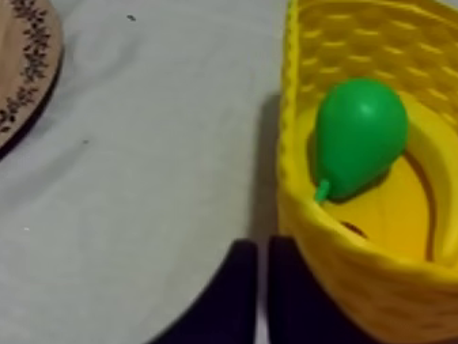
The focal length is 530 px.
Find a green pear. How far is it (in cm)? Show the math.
Position in the image: (359, 133)
Edges: (359, 193), (363, 77)
Apparent size = √((363 - 359)² + (193 - 77)²) = 116 px
Physical size ≈ 7.5 cm
Distance = focal length · physical size / apparent size = 530 · 7.5 / 116 = 34.3 cm
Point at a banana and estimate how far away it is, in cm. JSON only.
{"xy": [453, 184], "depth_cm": 33.9}
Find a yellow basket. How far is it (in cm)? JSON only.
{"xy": [412, 287], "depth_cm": 20.0}
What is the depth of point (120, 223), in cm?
29.8
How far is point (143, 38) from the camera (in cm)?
42.0
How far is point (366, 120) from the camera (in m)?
0.321
